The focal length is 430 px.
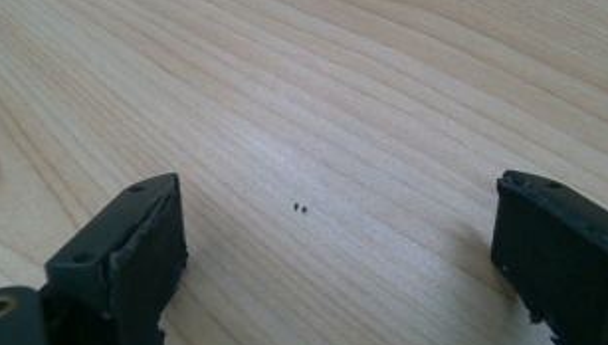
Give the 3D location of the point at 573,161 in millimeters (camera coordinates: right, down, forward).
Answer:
(74, -3, 117)

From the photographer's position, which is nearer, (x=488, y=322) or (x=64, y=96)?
(x=488, y=322)

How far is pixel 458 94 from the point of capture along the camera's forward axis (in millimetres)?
128

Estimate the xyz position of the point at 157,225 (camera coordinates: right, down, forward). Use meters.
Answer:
(-0.026, 0.009, 0.075)

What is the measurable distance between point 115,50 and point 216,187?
0.202 feet

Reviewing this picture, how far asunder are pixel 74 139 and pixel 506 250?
11.4 cm

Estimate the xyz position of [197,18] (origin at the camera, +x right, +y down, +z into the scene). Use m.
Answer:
(-0.036, -0.052, 0.144)

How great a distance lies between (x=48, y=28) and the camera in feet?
0.466

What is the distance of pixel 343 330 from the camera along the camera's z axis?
9.7cm

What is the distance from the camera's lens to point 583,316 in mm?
65

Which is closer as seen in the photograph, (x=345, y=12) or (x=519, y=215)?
(x=519, y=215)

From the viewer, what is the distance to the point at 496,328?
9.7cm

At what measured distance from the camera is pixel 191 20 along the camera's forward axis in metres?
0.143

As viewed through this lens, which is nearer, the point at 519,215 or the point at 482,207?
the point at 519,215

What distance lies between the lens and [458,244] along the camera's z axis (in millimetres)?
106

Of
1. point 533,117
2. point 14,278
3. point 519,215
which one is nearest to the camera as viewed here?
point 519,215

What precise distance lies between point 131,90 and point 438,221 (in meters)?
0.096

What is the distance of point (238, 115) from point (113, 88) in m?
0.040

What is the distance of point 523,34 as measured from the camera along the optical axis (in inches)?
5.50

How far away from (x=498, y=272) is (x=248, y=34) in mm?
101

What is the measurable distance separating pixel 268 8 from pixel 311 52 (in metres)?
0.025

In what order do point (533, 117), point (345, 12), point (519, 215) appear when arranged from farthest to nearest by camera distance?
point (345, 12) > point (533, 117) > point (519, 215)

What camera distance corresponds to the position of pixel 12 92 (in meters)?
0.129
